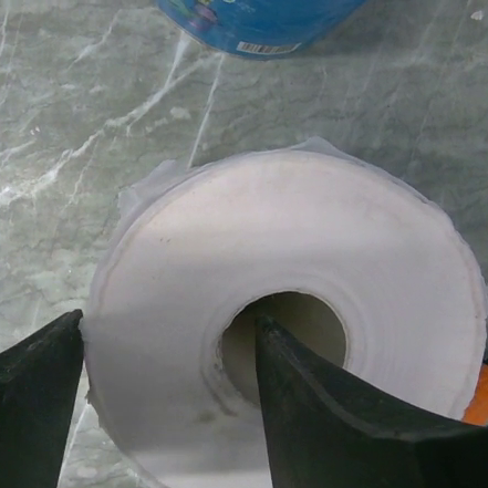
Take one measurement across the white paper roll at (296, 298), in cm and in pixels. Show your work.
Actual size ≈ 11.0 cm
Edges: (95, 409), (446, 217)
Apparent size = √((446 - 95)² + (409 - 217)²) = 400 px
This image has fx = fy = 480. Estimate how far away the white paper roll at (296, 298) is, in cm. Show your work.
Depth = focal length · actual size / apparent size = 480 · 11.0 / 400 = 13.2 cm
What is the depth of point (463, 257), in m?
0.130
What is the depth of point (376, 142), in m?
0.224
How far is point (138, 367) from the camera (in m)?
0.133
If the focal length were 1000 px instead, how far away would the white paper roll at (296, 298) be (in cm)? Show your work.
Depth = focal length · actual size / apparent size = 1000 · 11.0 / 400 = 27.5 cm
